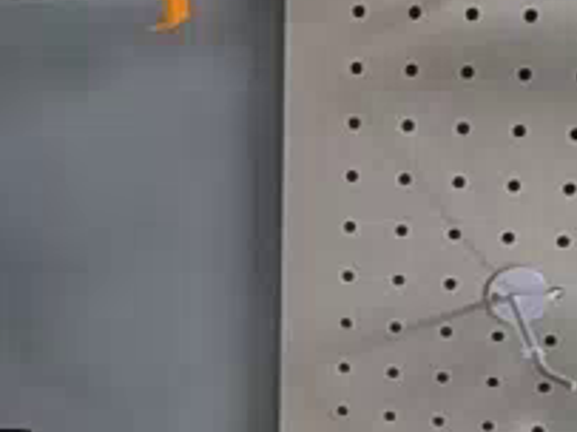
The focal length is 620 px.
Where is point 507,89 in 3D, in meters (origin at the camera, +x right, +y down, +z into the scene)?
(0.113, -0.065, 0.310)

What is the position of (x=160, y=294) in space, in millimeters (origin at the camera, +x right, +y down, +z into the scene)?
(-83, 52, 415)

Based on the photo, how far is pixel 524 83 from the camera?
12.09 inches

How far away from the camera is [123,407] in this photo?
1.458 feet

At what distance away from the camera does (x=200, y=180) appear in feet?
1.28

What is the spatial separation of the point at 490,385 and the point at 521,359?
0.02m

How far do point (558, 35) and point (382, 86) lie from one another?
9.1 cm

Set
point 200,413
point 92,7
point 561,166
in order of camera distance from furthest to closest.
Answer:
point 200,413, point 92,7, point 561,166

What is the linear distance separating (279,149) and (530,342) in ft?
0.60

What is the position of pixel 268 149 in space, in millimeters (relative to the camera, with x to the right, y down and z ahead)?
(-11, -41, 376)

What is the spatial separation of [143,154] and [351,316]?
0.16 metres

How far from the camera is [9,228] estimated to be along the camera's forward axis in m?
0.43

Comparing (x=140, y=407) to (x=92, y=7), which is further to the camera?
(x=140, y=407)

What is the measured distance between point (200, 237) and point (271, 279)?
2.08 inches

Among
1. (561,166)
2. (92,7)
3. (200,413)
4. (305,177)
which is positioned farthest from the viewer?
(200,413)

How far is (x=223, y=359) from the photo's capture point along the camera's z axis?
41.7 cm

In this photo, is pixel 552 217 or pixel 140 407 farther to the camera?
pixel 140 407

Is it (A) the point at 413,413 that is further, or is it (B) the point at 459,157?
(A) the point at 413,413

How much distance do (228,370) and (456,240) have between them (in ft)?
0.59

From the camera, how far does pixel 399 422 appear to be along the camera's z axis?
1.208ft

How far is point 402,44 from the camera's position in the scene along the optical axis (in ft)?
1.04

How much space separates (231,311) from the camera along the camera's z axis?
40.7cm

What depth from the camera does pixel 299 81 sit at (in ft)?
1.09
